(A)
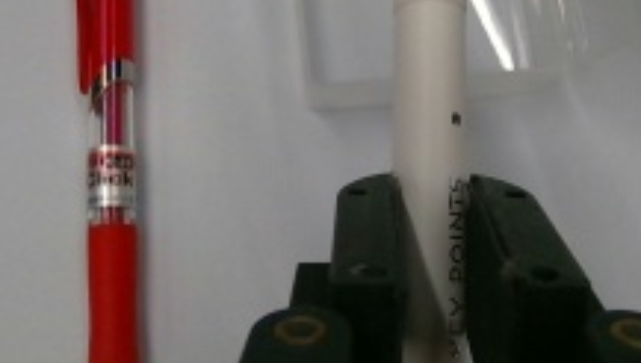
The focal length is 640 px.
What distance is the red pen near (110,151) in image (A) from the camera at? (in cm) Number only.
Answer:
16.2
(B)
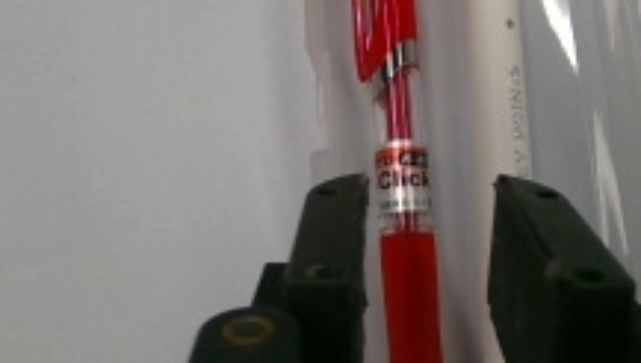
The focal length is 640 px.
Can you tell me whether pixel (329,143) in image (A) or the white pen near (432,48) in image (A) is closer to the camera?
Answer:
white pen near (432,48) in image (A)
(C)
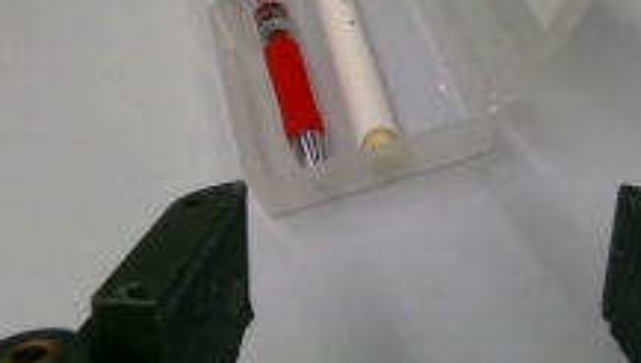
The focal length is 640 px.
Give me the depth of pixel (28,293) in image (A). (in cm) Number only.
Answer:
16.4
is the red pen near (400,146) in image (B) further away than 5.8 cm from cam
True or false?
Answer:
True.
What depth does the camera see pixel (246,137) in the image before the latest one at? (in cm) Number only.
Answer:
15.0
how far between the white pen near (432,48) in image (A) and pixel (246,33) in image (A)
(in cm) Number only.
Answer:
10.2
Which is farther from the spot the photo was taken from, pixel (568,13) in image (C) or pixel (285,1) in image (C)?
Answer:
pixel (285,1) in image (C)
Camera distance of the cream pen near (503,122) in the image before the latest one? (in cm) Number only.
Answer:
13.3
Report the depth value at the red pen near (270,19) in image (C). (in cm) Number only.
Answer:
21.1
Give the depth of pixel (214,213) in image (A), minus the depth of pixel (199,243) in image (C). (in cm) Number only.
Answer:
9.0
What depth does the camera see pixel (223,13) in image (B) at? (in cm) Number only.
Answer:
15.6
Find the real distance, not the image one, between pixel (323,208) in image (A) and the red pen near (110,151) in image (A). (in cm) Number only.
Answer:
5.5
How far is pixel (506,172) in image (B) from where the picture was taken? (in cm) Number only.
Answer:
13.1
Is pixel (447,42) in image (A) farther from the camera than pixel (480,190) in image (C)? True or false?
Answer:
False.
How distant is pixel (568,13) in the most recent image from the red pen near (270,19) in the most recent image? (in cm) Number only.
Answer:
9.8
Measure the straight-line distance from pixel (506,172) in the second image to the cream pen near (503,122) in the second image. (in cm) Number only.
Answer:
1.1
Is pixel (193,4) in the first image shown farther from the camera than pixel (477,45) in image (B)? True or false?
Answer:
True.
